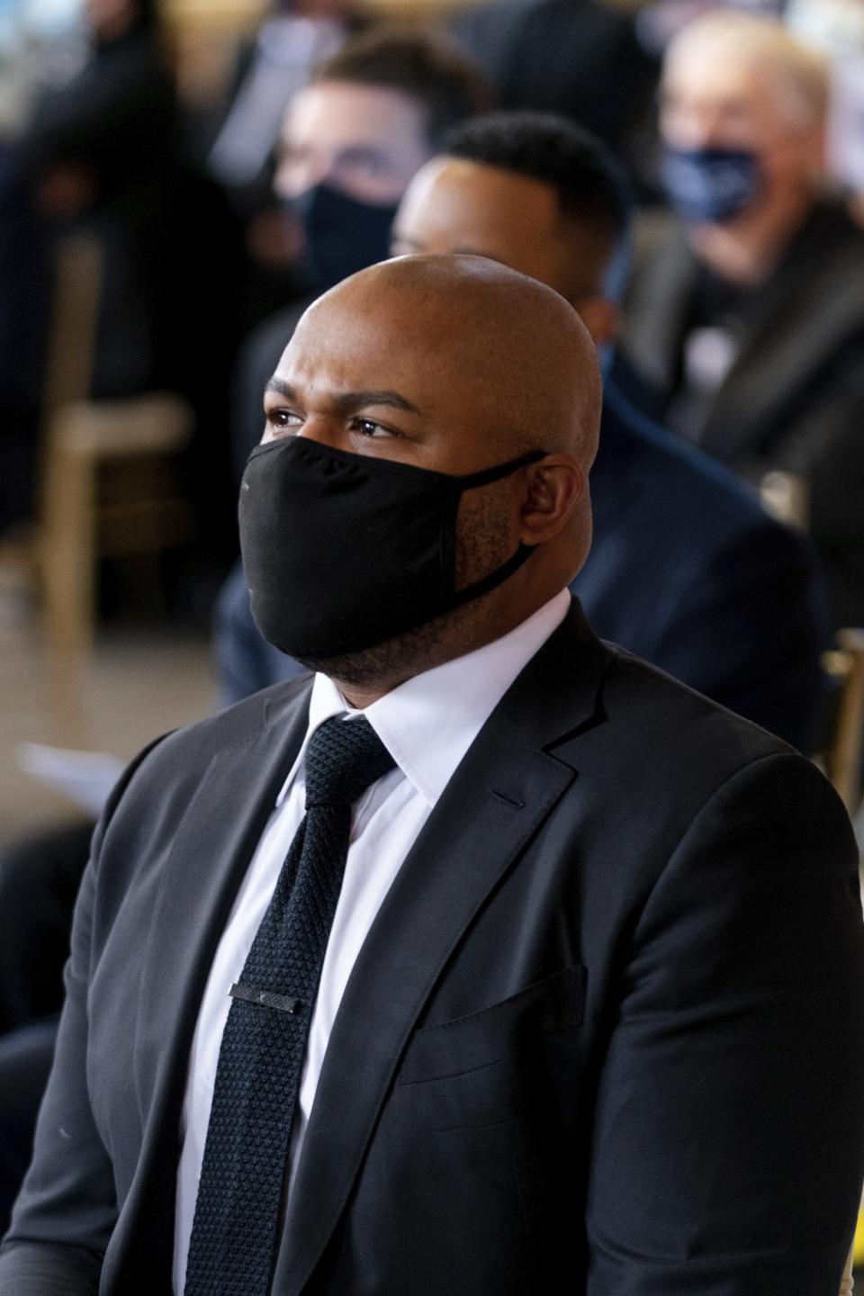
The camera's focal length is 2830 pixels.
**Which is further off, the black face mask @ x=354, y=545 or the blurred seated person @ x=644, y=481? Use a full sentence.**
Comparing the blurred seated person @ x=644, y=481 and the black face mask @ x=354, y=545, the more distant object is the blurred seated person.

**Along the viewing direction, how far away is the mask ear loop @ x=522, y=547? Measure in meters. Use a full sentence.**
In camera coordinates, the mask ear loop @ x=522, y=547 has a depth of 1.54 m.

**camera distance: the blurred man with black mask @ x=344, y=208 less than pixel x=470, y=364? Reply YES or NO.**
NO.

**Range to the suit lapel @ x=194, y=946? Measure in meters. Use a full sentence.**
From the lens, the suit lapel @ x=194, y=946 is about 1.58 m away.

